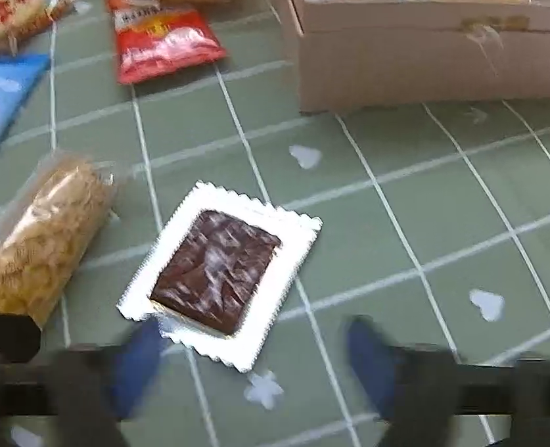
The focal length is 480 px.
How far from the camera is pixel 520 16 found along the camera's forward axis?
204mm

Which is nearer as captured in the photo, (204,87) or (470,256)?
(470,256)

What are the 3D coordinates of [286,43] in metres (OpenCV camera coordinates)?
(0.007, -0.107, 0.279)

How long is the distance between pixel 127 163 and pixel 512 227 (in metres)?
0.19

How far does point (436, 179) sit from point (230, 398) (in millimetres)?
136

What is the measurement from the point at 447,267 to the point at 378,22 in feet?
0.37

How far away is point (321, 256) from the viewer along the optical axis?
0.21m

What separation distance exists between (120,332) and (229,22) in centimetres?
20.7

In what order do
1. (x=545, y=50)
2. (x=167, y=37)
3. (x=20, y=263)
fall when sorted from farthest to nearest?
(x=167, y=37) → (x=545, y=50) → (x=20, y=263)

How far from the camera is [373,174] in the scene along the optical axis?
0.23 meters

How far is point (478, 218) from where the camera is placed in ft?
0.70

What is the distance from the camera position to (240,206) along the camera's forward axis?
0.22 meters

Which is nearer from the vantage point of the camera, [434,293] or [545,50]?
[434,293]

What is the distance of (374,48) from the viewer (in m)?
0.22

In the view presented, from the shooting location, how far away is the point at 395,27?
8.20 inches

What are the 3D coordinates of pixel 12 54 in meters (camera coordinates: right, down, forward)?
(-0.174, -0.112, 0.280)

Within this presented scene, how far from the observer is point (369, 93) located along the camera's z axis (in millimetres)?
243

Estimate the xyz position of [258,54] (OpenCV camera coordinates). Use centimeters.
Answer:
(-0.9, -9.9, 27.7)

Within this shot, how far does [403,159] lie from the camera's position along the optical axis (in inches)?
9.10

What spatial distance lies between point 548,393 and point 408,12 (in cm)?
18.0

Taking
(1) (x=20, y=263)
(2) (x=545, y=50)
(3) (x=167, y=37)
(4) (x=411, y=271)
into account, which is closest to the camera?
(1) (x=20, y=263)

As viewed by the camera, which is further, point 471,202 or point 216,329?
point 471,202

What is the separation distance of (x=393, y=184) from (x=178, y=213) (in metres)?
0.10
